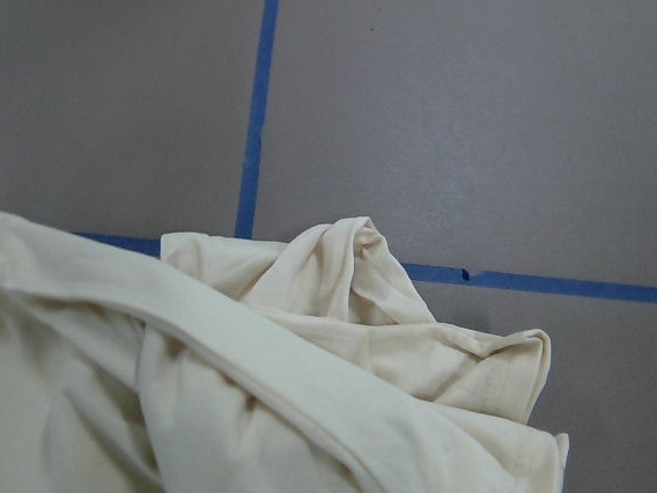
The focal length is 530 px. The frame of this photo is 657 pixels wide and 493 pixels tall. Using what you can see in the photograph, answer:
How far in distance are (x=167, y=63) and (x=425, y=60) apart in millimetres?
176

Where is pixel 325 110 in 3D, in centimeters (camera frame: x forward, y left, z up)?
(34.7, 0.2, 8.8)

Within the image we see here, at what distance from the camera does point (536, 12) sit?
408 millimetres

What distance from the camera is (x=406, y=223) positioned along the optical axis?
12.51 inches

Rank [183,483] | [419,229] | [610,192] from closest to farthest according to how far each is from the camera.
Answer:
[183,483] < [419,229] < [610,192]

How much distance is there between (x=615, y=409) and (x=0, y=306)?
0.318m

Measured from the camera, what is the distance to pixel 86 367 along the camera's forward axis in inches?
10.42

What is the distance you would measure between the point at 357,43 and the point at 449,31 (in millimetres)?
70

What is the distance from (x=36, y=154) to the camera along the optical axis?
31.2cm

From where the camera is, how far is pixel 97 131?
32.3 cm

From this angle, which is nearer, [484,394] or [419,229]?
[484,394]

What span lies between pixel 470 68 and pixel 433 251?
0.148 meters

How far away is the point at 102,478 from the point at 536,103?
1.124ft

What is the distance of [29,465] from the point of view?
23.5 centimetres

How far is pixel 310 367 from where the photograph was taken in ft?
0.831

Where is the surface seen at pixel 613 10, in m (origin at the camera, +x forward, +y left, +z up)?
(0.417, -0.222, 0.183)

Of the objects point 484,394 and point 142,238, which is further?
point 142,238

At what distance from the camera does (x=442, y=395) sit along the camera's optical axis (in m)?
0.272

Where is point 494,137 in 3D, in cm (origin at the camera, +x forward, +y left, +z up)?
(35.2, -10.9, 7.2)

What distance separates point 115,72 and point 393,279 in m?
0.224

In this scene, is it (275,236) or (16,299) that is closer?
(16,299)

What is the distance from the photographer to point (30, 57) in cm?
34.2

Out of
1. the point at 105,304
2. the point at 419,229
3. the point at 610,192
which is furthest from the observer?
the point at 610,192
